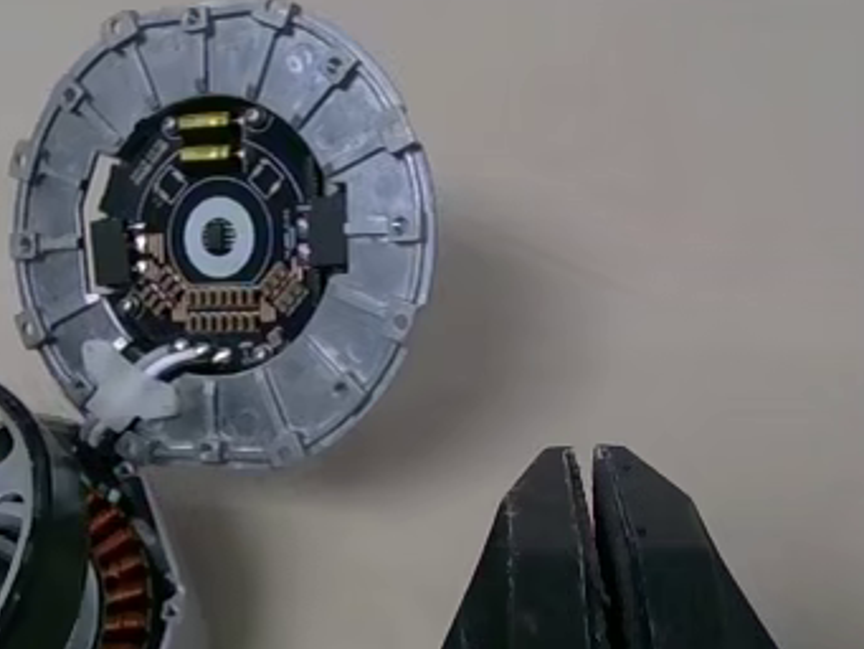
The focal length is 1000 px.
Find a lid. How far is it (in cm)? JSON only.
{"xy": [221, 221], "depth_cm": 19.2}
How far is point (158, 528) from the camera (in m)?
0.180
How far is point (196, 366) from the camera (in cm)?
19.2
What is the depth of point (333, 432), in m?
0.181
